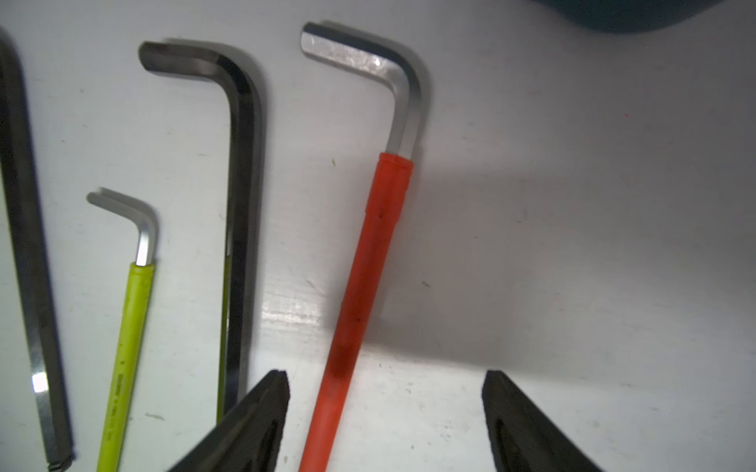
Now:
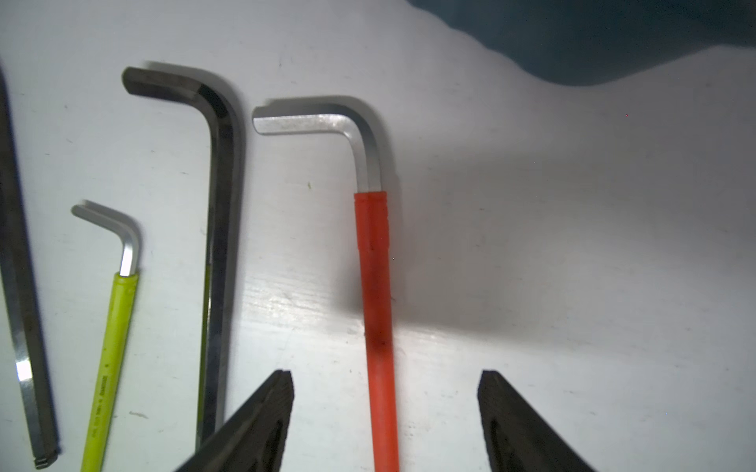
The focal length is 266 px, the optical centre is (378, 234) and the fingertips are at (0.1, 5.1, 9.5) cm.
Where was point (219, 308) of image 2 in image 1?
[239, 297]
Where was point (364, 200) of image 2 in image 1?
[390, 162]
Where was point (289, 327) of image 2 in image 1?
[313, 318]
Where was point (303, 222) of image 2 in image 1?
[328, 202]
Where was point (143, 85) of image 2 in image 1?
[160, 59]
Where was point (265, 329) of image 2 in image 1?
[287, 321]
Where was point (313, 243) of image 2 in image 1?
[338, 224]
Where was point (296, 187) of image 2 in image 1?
[320, 165]
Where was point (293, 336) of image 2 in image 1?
[317, 328]
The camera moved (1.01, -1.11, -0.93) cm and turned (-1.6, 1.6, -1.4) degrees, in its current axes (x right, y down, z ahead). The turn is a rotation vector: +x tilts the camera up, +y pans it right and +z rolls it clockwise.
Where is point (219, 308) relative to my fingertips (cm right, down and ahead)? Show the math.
Same point in image 1: (239, 297)
Lens distortion: small
Without the rotation = (239, 297) rotated by (1.6, -1.6, 1.4) degrees = (229, 287)
Disparity in y = 287 − 308 = -21 px
Pixels from centre = 287 − 234 = 53 px
Depth = (focal length × move down − pixels from centre × move ahead) / disparity = (266 × (-1.11) − 53 × (-0.93)) / (-21) = (-295.26 − (-49.29)) / (-21) = -245.97 / (-21) = 11.7 cm
Right of the camera ≈ -7.0 cm
Down from the camera ≈ 3.0 cm
From the fingertips = (right, down, depth) − fingertips = (-7.0, 3.0, 11.7) − (0.1, 5.1, 9.5) = (-7.1, -2.1, 2.2) cm
Between the fingers? no
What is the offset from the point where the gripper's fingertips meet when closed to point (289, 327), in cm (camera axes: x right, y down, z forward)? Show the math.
Same point in image 1: (313, 318)
Lens distortion: small
Without the rotation = (313, 318) rotated by (1.6, -1.6, 1.4) degrees = (304, 309)
Disparity in y = 309 − 327 = -18 px
Pixels from centre = 309 − 234 = 75 px
Depth = (focal length × move down − pixels from centre × move ahead) / disparity = (266 × (-1.11) − 75 × (-0.93)) / (-18) = (-295.26 − (-69.75)) / (-18) = -225.51 / (-18) = 12.5 cm
Right of the camera ≈ -4.2 cm
Down from the camera ≈ 4.1 cm
From the fingertips = (right, down, depth) − fingertips = (-4.2, 4.1, 12.5) − (0.1, 5.1, 9.5) = (-4.3, -1.0, 3.0) cm
Between the fingers? no
